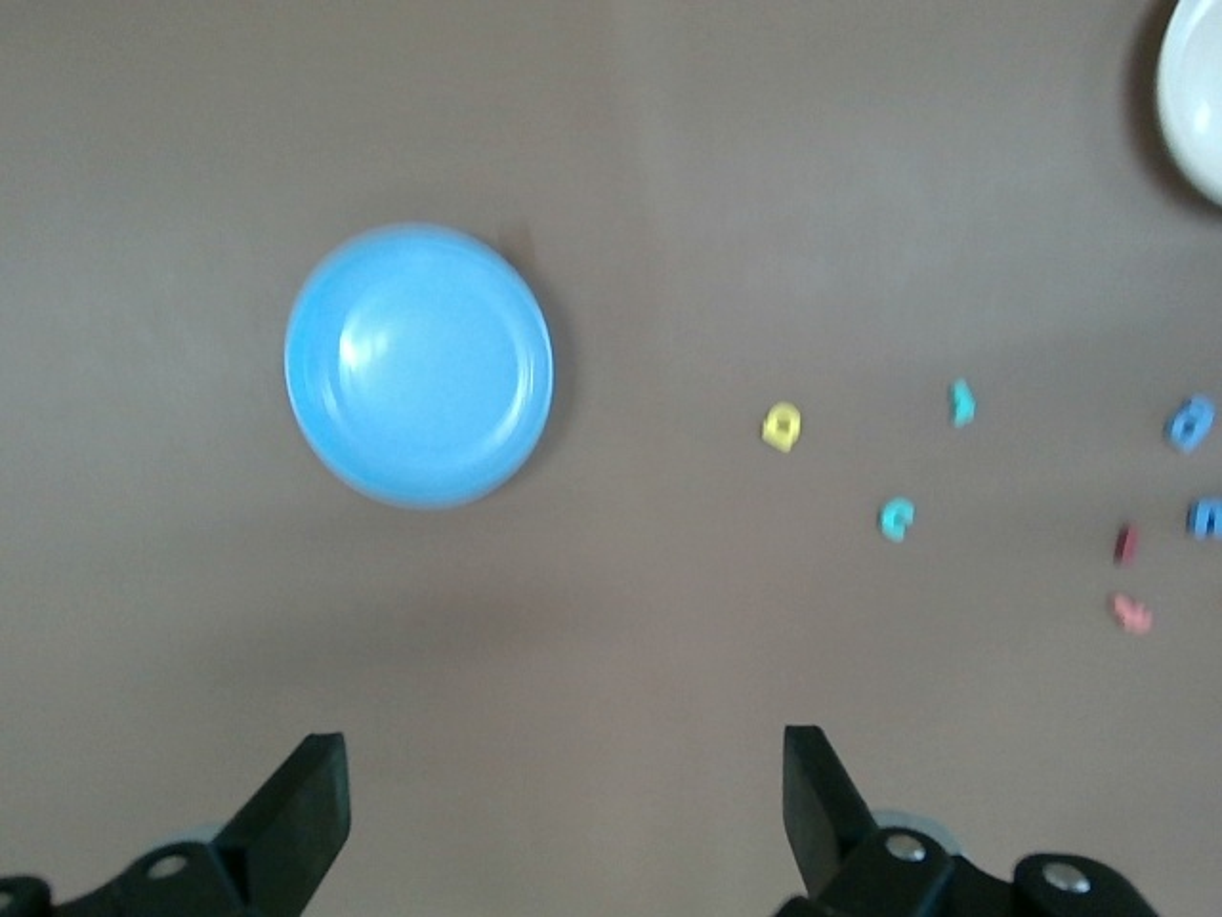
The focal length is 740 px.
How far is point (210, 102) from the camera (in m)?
0.540
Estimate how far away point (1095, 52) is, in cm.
51.5
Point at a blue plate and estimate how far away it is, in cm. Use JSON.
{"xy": [417, 344], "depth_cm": 55.7}
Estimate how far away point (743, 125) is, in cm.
53.0
